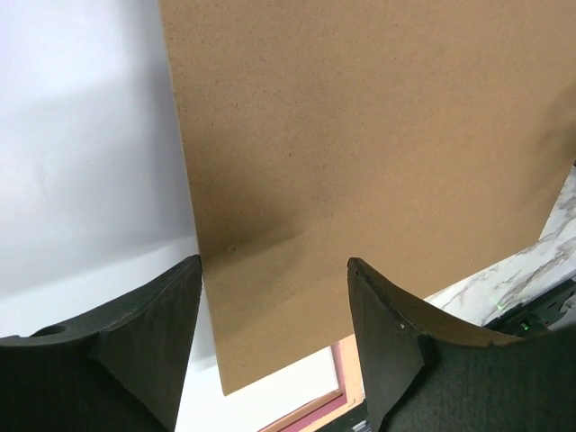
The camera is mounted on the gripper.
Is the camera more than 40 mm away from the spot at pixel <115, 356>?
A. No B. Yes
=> B.
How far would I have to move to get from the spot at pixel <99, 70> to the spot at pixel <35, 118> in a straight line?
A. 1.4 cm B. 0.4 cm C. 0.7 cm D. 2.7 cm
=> D.
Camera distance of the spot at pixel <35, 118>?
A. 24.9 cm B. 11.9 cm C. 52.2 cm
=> B.
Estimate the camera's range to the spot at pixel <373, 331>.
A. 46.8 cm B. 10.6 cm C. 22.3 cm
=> B.
